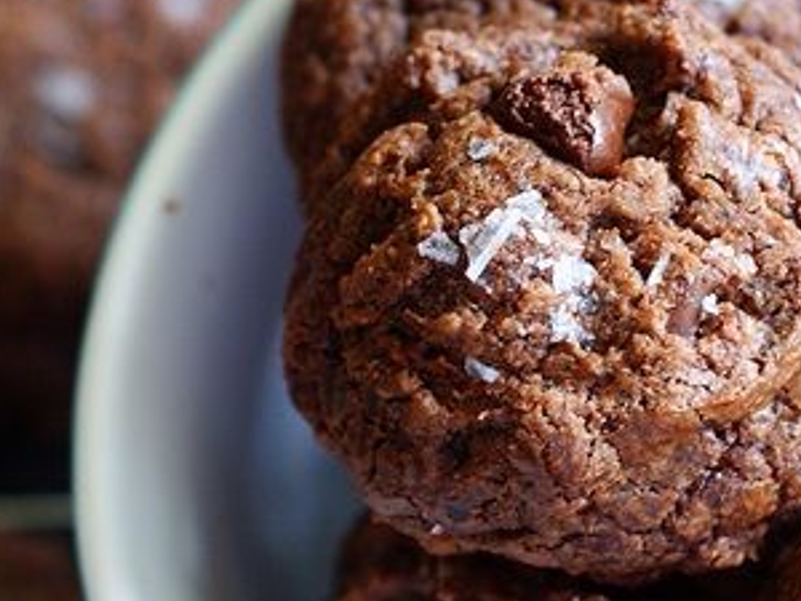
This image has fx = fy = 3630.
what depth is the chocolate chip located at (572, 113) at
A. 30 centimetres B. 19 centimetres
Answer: A.
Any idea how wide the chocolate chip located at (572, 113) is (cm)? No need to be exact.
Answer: 1 centimetre
